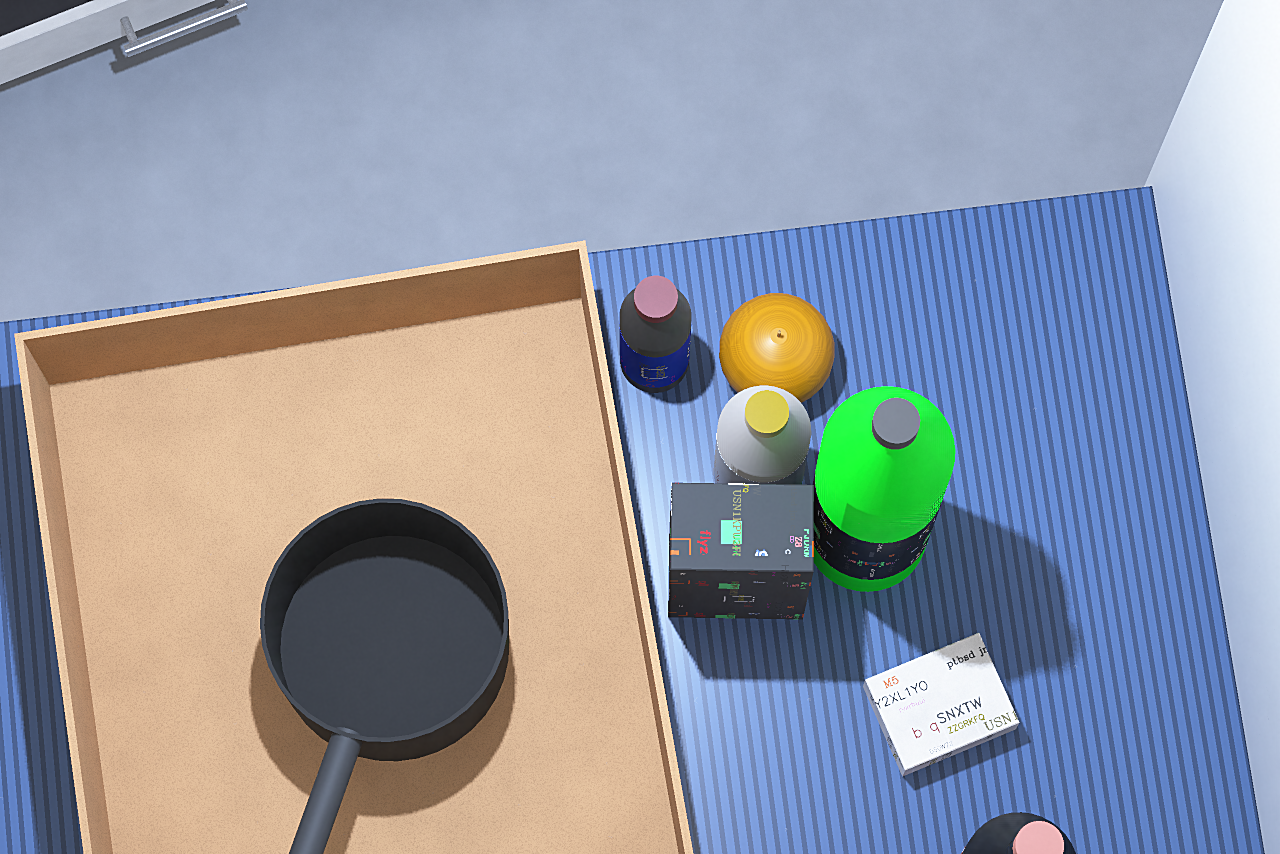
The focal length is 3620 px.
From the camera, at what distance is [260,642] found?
8.424 ft

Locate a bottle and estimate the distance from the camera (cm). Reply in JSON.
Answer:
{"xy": [879, 486], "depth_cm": 233.6}

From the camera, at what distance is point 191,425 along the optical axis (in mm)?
2608

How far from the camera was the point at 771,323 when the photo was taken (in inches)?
100.51

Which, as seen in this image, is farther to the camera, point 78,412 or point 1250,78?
point 78,412

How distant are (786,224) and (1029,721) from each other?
92.1 centimetres

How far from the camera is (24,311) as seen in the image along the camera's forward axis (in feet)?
11.01

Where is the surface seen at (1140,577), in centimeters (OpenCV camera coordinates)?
(35.7, 10.7, 258.4)

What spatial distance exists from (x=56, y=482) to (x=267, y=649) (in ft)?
0.70

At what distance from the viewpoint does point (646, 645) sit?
2.48 metres

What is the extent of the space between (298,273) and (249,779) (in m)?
0.91

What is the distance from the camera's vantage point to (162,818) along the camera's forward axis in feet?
8.32

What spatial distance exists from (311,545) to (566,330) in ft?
0.83

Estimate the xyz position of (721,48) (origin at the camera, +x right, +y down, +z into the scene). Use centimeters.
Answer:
(7.7, -35.7, 342.2)

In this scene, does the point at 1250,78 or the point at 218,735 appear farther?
the point at 218,735

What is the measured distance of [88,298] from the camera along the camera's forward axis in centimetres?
335.8

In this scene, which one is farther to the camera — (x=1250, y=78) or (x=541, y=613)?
(x=541, y=613)

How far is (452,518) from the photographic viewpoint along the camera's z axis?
98.16 inches

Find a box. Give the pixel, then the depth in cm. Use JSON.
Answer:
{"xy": [740, 550], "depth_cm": 242.6}
